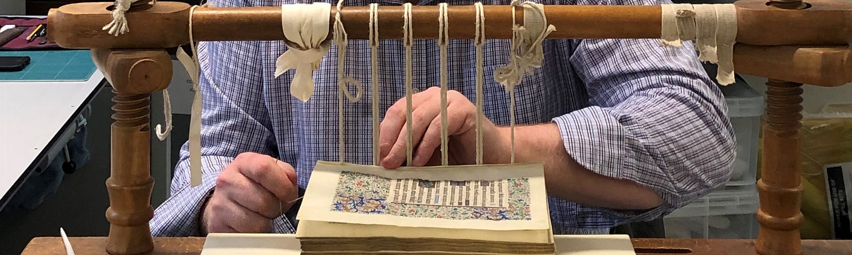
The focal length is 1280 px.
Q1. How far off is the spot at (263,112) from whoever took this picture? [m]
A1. 1.691 metres

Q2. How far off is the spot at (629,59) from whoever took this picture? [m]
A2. 1.555 metres

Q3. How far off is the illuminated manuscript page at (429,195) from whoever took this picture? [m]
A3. 1.231 metres

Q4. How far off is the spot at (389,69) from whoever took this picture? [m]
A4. 1.629 metres

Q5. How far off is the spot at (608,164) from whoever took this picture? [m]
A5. 1.408 metres

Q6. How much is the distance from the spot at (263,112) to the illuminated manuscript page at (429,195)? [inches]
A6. 20.3 inches

